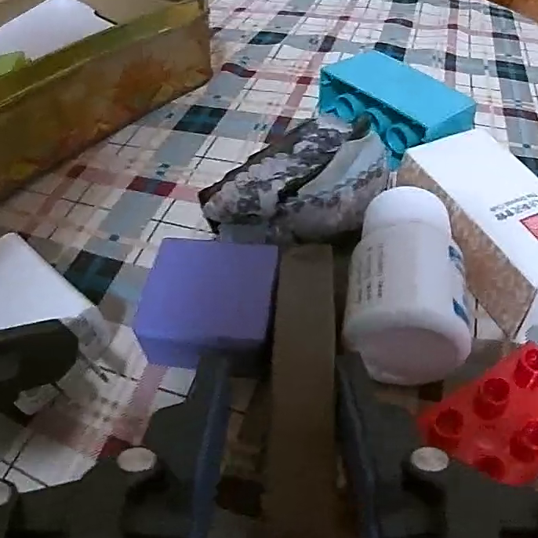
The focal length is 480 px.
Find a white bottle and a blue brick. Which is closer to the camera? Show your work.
White bottle: at (401, 292), depth ≈ 11.8 cm
Blue brick: at (398, 99), depth ≈ 19.0 cm
Depths: 11.8 < 19.0
Closer to the camera: white bottle
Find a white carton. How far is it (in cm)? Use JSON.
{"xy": [507, 229], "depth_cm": 14.2}
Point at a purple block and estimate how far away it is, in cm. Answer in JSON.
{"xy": [205, 299], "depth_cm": 13.7}
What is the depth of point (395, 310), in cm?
11.5
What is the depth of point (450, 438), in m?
0.102
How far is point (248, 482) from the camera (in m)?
0.115
